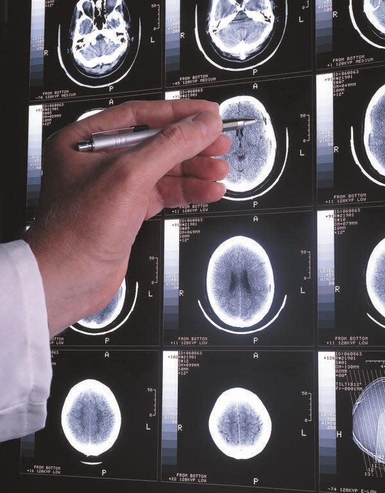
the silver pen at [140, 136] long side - 13.2 centimeters.
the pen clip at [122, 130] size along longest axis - 4.4 centimeters.
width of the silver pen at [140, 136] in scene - 1.1 centimeters.
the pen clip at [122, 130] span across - 0.3 centimeters.
